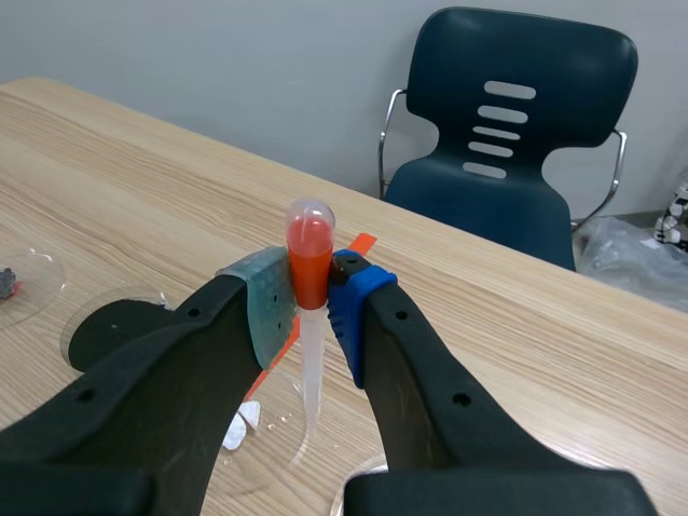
**Distance of point (617, 116) relative to point (530, 334)? (Unit: meters) Reply in plain English.**
The Euclidean distance from point (530, 334) to point (617, 116) measures 0.692 m.

**How far apart, point to point, are point (280, 104) and point (420, 231)? (Unit: meters) Reply in plain English.**
The direct distance between point (280, 104) and point (420, 231) works out to 0.714 m.

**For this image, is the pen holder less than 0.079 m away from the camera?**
This image doesn't seem to have a pen holder in it.

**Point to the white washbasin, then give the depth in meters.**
This image doesn't seem to have a white washbasin in it.

